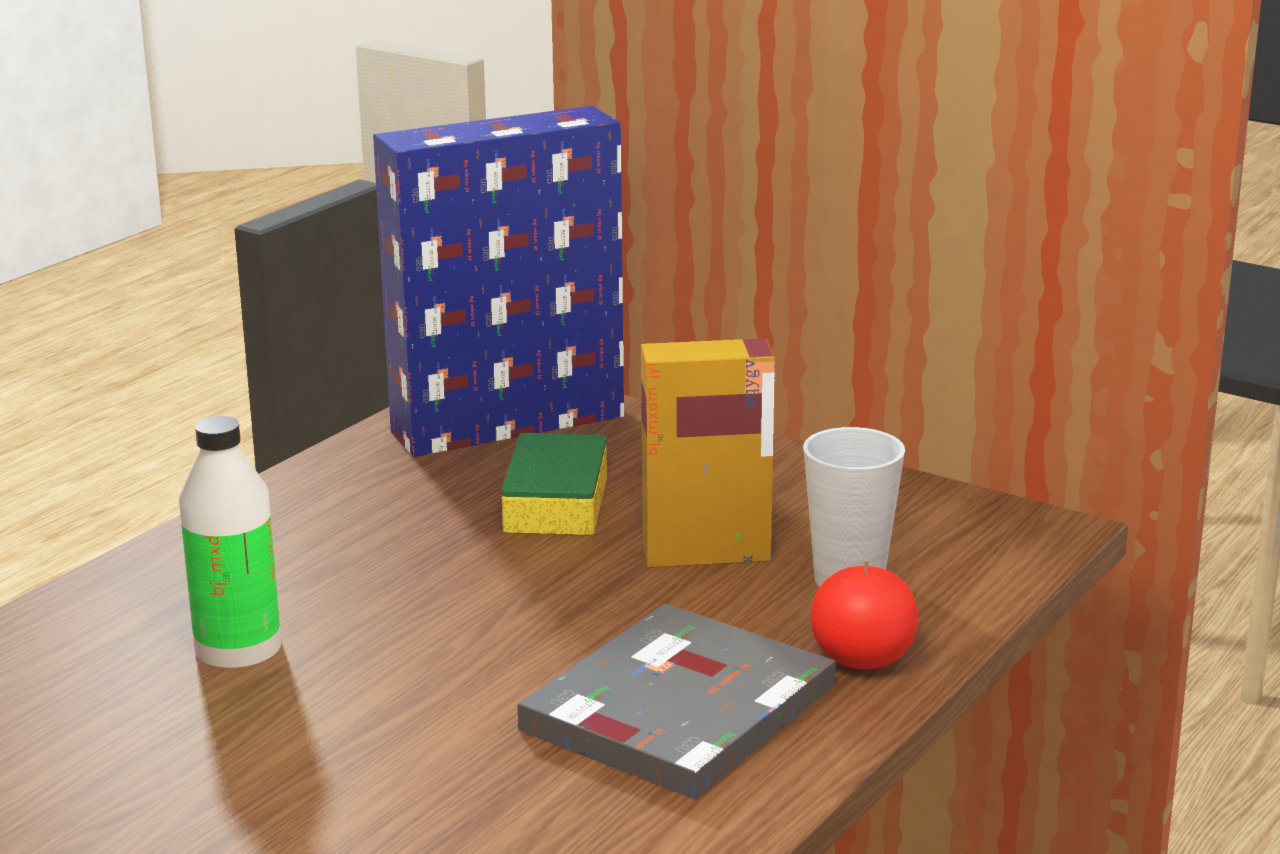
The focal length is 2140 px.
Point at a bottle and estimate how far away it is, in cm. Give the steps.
Position in the image: (228, 551)
Edges: (216, 416), (239, 666)
Apparent size = √((239 − 216)² + (666 − 416)²) = 251 px
Real size ≈ 18.1 cm
Depth = focal length × real size / apparent size = 2140 × 18.1 / 251 = 154.3 cm
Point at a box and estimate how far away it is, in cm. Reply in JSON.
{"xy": [677, 699], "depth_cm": 142.9}
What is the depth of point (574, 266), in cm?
183.5
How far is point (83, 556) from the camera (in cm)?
326.8
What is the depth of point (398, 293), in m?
1.79
